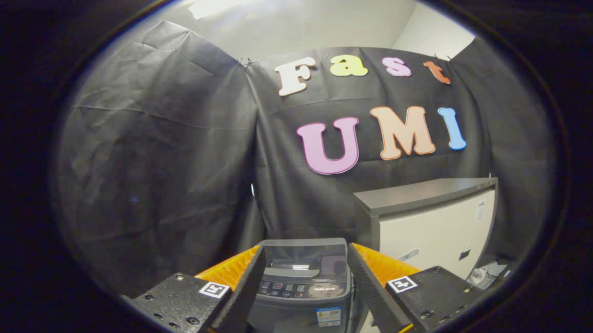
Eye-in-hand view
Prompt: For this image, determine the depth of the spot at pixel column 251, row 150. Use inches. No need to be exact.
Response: I'd say 33 inches.

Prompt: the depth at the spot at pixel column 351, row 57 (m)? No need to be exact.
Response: 0.82 meters.

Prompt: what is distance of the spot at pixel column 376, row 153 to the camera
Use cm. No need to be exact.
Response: Its depth is about 74 centimeters.

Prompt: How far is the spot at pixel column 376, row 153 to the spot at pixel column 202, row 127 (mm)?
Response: Somewhere around 791 millimeters.

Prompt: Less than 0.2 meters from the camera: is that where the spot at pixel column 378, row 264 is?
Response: yes

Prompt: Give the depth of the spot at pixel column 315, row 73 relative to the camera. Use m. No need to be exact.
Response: 0.86 meters or so.

